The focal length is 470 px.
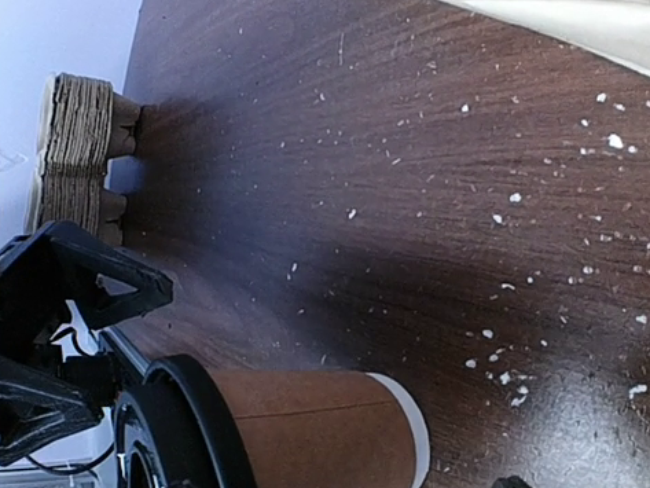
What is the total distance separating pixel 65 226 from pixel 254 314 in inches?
4.85

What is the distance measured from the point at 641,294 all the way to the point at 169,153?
394 mm

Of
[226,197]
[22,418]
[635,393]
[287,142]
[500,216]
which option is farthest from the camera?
[226,197]

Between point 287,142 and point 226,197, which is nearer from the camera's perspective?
point 287,142

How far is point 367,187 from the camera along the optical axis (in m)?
0.21

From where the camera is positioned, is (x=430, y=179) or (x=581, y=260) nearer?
(x=581, y=260)

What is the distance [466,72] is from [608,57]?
0.06 m

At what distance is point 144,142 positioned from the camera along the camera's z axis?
1.593ft

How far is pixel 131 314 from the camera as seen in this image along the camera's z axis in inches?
9.39

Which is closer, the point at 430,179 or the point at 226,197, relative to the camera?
the point at 430,179

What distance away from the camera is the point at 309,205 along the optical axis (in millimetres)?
240

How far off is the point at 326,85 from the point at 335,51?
1.9 centimetres

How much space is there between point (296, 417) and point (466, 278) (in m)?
0.08

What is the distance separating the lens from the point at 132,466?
138 millimetres

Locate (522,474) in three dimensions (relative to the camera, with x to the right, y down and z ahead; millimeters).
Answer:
(68, 80, 137)

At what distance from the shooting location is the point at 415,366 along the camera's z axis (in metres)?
0.18

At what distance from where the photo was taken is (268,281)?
265 millimetres

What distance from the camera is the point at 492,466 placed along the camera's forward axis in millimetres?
147

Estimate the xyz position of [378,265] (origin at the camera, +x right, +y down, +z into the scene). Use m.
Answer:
(0.023, 0.009, 0.200)

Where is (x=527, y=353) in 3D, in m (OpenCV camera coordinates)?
(0.067, 0.037, 0.143)

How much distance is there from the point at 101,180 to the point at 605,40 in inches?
20.15

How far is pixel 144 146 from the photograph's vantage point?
0.48 m

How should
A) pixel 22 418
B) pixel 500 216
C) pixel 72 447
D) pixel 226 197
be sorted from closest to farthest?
pixel 500 216 → pixel 22 418 → pixel 226 197 → pixel 72 447
